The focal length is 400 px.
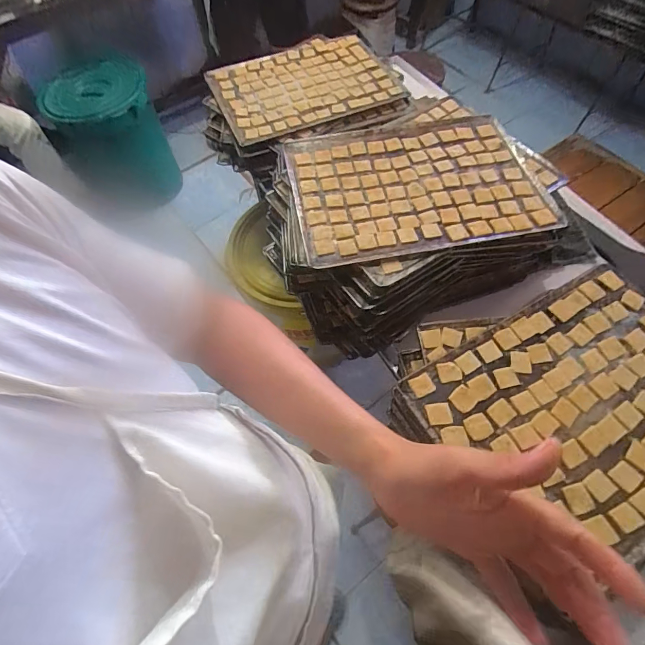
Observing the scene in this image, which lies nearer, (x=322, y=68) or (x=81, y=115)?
(x=322, y=68)

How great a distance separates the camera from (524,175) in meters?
0.755

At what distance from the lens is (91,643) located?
0.622ft

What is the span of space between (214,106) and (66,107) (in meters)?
1.337

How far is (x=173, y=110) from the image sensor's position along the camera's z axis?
2.403 metres

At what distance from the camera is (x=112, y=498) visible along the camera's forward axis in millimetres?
210

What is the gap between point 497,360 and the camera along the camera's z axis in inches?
23.97

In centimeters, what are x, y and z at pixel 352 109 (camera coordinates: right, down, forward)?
(7.3, -52.8, 98.3)

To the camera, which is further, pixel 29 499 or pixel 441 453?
pixel 441 453

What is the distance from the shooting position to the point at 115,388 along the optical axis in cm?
22.8

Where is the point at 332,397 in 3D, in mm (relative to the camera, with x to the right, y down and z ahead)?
(8, 66, 350)

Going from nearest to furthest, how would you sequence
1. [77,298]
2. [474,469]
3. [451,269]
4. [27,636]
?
[27,636] → [77,298] → [474,469] → [451,269]

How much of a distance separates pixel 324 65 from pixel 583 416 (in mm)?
1030

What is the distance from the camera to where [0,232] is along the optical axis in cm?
20.7

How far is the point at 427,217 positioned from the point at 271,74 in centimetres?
68.6

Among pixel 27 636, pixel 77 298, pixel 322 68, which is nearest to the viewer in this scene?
pixel 27 636

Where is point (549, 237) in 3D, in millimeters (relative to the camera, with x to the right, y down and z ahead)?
(396, -149, 693)

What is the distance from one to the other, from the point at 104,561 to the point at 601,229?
1058mm

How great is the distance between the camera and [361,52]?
1.066 metres

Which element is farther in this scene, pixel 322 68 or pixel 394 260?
pixel 322 68

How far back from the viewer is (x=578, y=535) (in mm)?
248

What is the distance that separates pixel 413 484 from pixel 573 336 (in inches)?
19.50
